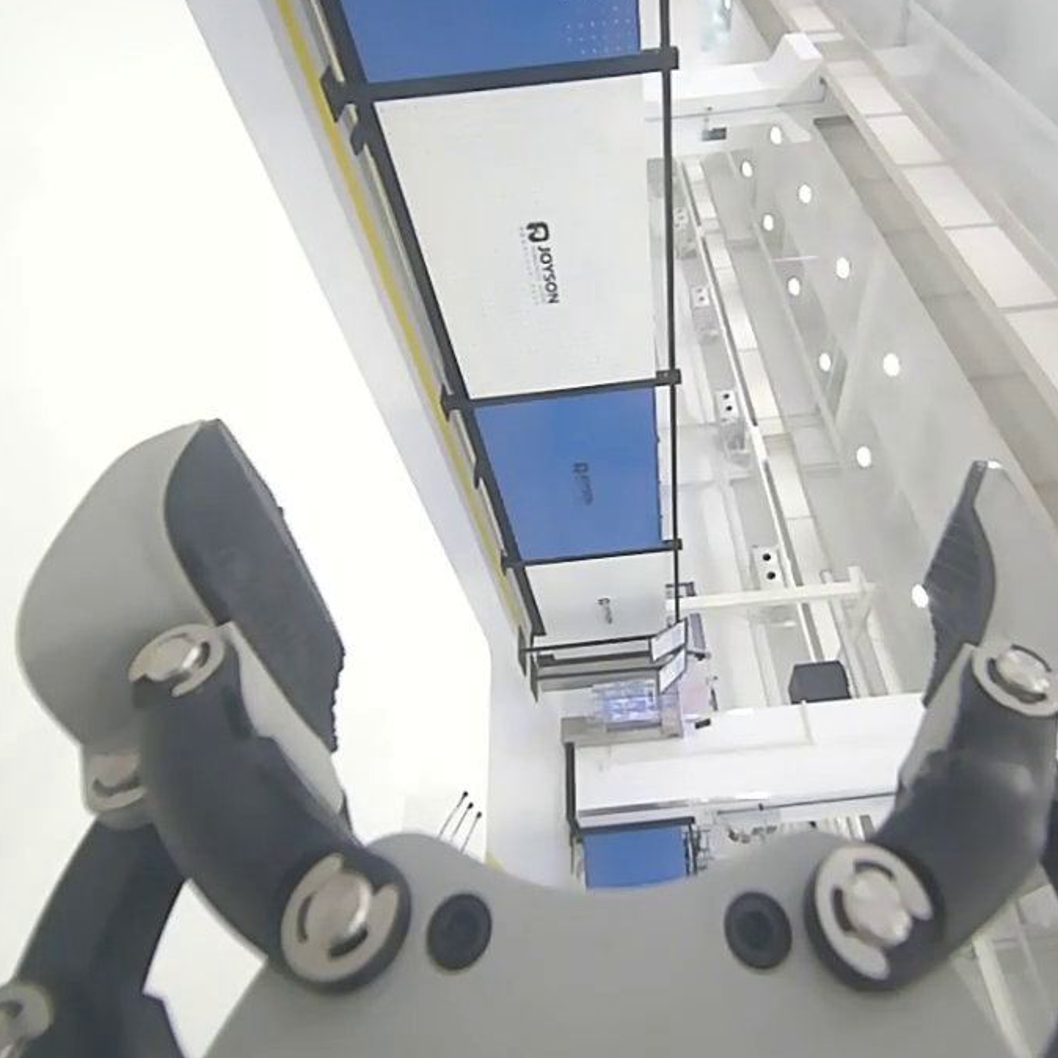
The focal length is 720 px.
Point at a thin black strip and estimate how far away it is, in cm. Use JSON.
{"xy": [644, 62], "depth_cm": 202.8}
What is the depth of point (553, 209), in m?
2.422
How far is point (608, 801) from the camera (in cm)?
417.4
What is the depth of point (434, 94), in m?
2.146
